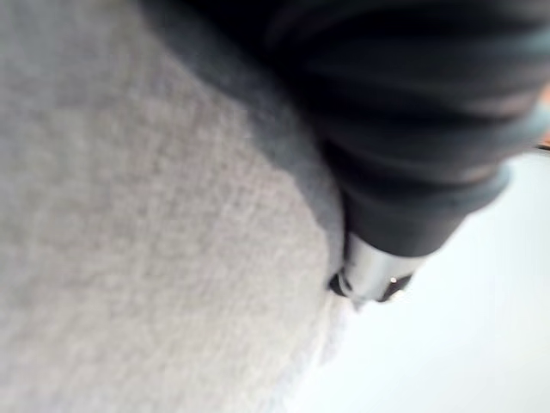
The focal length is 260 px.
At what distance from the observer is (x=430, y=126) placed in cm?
6.3

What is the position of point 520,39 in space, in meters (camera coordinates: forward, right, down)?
(0.080, 0.076, -0.056)

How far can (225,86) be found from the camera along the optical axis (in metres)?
0.064

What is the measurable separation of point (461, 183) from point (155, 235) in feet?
0.417

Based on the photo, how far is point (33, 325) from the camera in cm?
5.6

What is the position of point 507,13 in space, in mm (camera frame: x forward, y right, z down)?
(77, 70, -62)

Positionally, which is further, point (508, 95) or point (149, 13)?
point (508, 95)

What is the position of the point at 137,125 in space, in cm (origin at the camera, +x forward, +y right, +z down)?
(6.6, -3.7, -2.3)

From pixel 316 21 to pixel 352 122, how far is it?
0.093ft

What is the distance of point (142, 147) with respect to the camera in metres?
0.069

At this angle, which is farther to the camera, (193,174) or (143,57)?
(193,174)

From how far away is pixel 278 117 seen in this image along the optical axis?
0.089m

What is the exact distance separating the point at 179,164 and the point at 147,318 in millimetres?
63

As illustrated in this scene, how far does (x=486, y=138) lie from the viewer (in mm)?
101

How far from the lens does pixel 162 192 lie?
0.234 ft

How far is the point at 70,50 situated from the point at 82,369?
2.94 inches

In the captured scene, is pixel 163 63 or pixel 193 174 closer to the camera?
pixel 163 63

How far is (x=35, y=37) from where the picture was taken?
0.163 ft

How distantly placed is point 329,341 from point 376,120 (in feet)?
0.350

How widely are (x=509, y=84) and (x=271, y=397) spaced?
16.1cm

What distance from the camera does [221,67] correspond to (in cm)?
6.2
